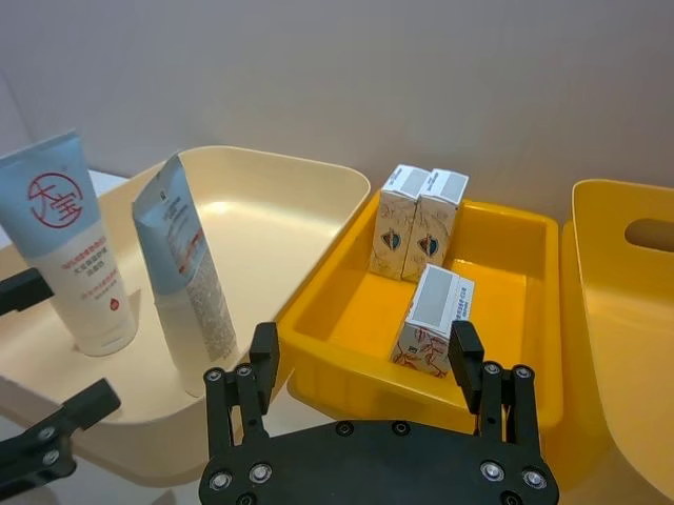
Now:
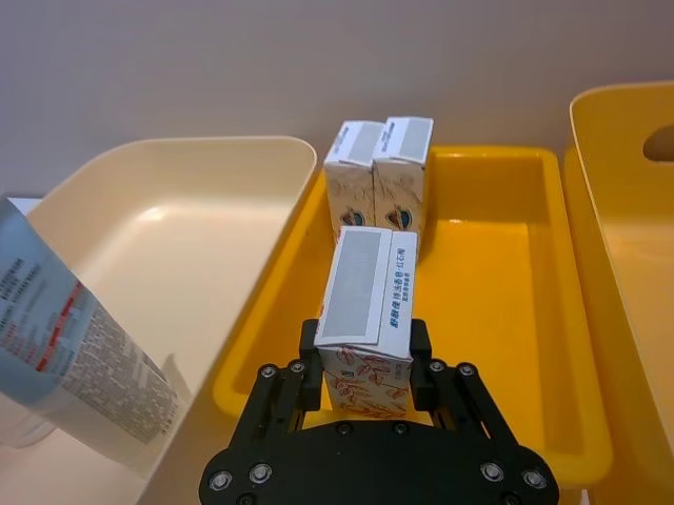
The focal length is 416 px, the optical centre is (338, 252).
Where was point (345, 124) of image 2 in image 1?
[400, 166]
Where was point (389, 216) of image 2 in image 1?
[420, 242]
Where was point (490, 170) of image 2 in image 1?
[504, 226]
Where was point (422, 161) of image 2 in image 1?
[457, 203]
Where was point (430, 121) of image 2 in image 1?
[466, 177]
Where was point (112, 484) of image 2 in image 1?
[165, 396]
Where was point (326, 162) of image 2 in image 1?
[383, 190]
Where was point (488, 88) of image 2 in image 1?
[514, 163]
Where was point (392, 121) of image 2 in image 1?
[436, 171]
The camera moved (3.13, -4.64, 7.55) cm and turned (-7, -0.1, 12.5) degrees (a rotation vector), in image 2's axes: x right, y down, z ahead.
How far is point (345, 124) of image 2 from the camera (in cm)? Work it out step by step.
Match in image 1: (400, 166)
Lens distortion: small
Corrected for the turn = (400, 166) rotated by (7, 0.1, -12.5) degrees = (376, 100)
Disparity in x = 376 − 345 = 31 px
Pixels from centre = 376 − 338 = 38 px
Depth = (focal length × move right − pixels from centre × move ahead) / disparity = (416 × 3.13 − 38 × 7.55) / 31 = (1302.08 − 286.9) / 31 = 1015.18 / 31 = 32.7 cm
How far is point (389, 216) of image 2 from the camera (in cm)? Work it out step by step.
Match in image 1: (420, 242)
Lens distortion: small
Corrected for the turn = (420, 242) rotated by (7, 0.1, -12.5) degrees = (412, 173)
Disparity in y = 173 − 216 = -43 px
Pixels from centre = 173 − 252 = -79 px
Depth = (focal length × move down − pixels from centre × move ahead) / disparity = (416 × (-4.64) − (-79) × 7.55) / (-43) = (-1930.24 − (-596.45)) / (-43) = -1333.79 / (-43) = 31.0 cm
